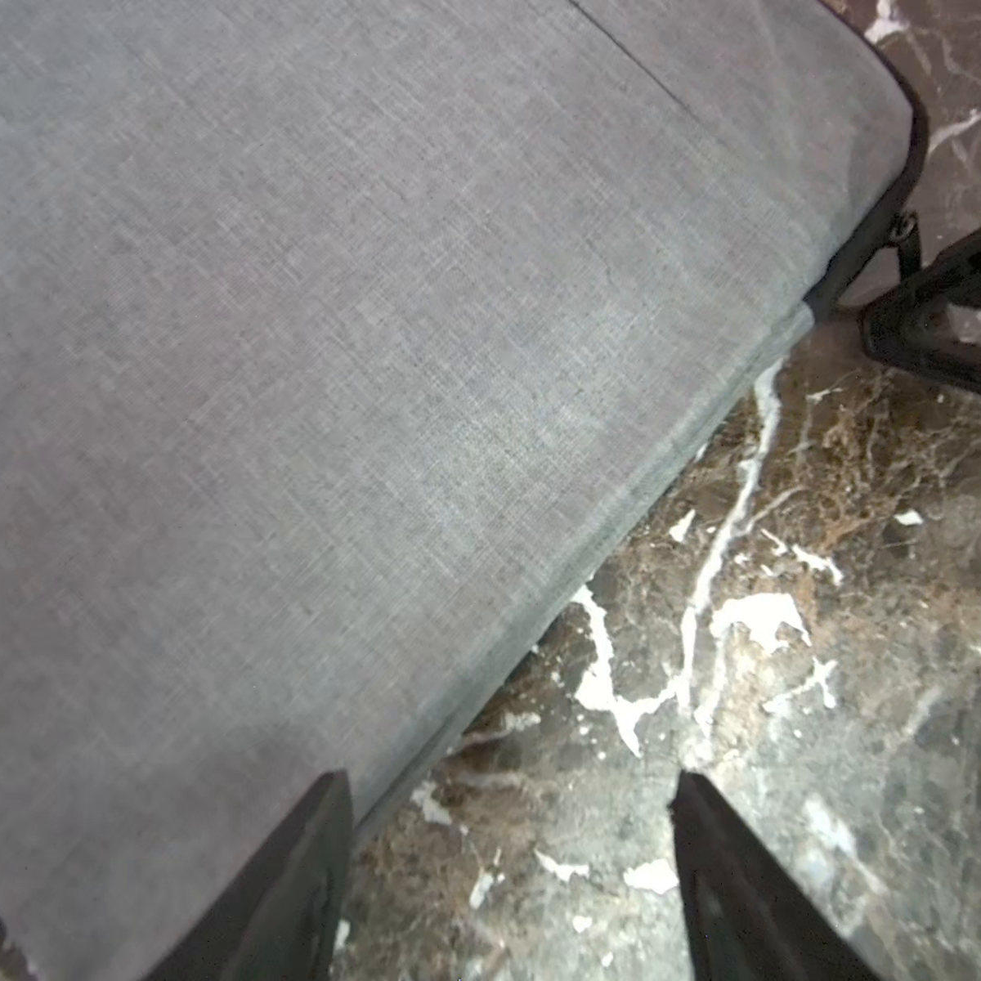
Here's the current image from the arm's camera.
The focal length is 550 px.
jaw tip to the grey cloth @ 258,321 distance: 11.3 cm
